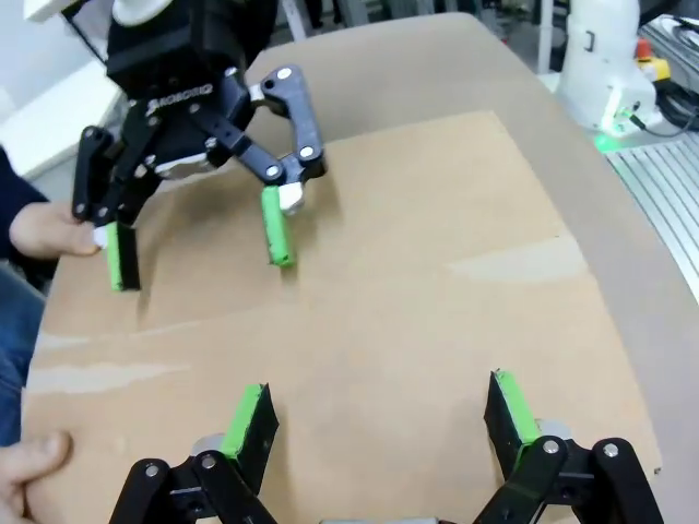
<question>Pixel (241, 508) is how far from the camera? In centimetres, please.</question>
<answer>8.3 cm</answer>
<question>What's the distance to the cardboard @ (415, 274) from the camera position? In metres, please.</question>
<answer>0.191 m</answer>
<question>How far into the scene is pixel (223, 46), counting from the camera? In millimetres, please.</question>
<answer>175 mm</answer>
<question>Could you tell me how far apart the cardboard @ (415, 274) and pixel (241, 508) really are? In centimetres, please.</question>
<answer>13.5 cm</answer>
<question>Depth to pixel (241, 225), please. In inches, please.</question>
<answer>9.2 in</answer>
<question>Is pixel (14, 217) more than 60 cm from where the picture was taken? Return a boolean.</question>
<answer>False</answer>
